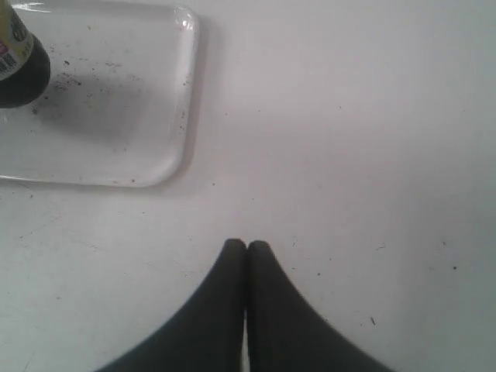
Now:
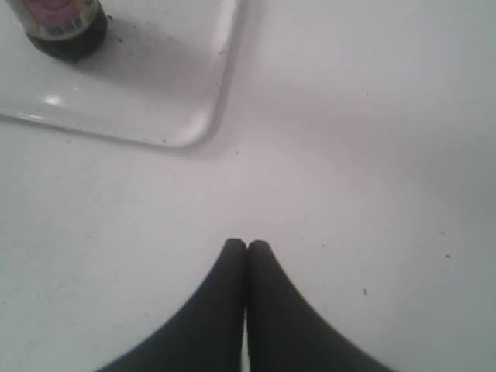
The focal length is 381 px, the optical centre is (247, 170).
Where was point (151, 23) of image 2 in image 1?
[110, 64]
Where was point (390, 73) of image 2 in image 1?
[360, 83]
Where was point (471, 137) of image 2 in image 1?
[452, 136]
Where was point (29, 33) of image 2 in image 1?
out of view
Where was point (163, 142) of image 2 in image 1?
[133, 183]
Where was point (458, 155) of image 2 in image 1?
[442, 156]
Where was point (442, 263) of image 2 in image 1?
[446, 272]
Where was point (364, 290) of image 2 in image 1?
[368, 314]
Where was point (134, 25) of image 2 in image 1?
[92, 68]
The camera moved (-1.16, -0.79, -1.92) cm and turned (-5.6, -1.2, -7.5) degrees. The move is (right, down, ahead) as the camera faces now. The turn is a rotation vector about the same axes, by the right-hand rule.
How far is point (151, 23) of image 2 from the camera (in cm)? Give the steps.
Same point in image 1: (110, 64)
Lens distortion: small
Without the rotation = (110, 64) rotated by (5.6, 1.2, 7.5) degrees = (132, 6)
Parallax in x = 132 - 151 = -19 px
Pixels from centre = 132 - 247 = -115 px
Depth = (focal length * move right - pixels from centre * move ahead) / parallax = (381 * (-1.16) - (-115) * (-1.92)) / (-19) = (-441.96 - 220.8) / (-19) = -662.76 / (-19) = 34.9 cm
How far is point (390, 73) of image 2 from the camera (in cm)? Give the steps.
Same point in image 1: (360, 83)
Lens distortion: small
Without the rotation = (360, 83) rotated by (5.6, 1.2, 7.5) degrees = (385, 59)
Parallax in y = 59 - 73 = -14 px
Pixels from centre = 59 - 170 = -111 px
Depth = (focal length * move down - pixels from centre * move ahead) / parallax = (381 * (-0.79) - (-111) * (-1.92)) / (-14) = (-300.99 - 213.12) / (-14) = -514.11 / (-14) = 36.7 cm
